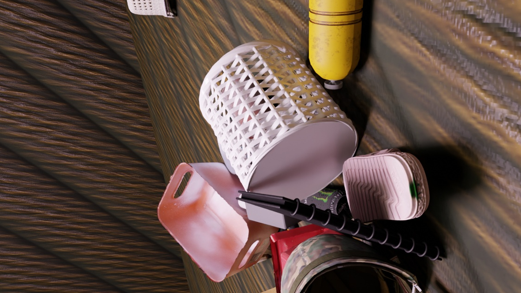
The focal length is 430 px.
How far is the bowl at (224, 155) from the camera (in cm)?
103.6
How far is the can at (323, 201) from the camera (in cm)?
73.1
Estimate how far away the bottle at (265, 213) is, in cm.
88.0
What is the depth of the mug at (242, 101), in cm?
91.4
